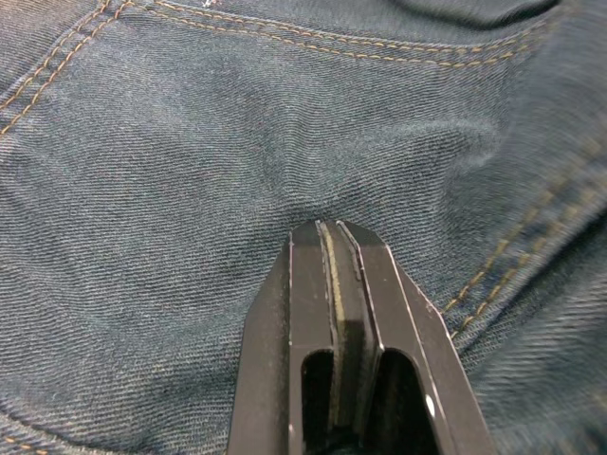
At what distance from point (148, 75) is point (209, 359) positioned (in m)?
0.097

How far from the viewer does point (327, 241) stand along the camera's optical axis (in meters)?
0.073

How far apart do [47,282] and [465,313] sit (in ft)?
0.331

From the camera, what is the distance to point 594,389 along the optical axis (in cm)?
6.3

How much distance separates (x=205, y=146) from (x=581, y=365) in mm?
102

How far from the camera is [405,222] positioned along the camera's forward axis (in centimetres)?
8.9

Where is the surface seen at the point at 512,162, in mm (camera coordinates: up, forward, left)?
(15, 89, -51)

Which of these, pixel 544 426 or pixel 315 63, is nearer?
pixel 544 426

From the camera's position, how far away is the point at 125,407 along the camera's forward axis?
0.243 ft

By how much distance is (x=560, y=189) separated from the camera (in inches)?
3.23

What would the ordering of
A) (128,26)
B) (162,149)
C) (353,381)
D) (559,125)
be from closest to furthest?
(353,381) → (559,125) → (162,149) → (128,26)

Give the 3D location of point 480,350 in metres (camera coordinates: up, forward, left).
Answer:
(-0.025, 0.073, -0.035)

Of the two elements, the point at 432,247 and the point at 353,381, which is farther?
the point at 432,247

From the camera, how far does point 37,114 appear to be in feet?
0.383

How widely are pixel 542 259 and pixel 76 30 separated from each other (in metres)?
0.163

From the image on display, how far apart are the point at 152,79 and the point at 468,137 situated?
10.0 cm

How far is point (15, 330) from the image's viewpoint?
0.295ft

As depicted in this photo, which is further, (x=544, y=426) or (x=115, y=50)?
(x=115, y=50)

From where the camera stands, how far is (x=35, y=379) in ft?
0.259

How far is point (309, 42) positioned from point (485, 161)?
0.070 meters

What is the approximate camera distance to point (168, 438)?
74mm

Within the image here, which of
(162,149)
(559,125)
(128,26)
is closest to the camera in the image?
(559,125)

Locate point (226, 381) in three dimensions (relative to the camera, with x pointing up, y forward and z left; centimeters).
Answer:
(-3.2, 7.6, 1.5)
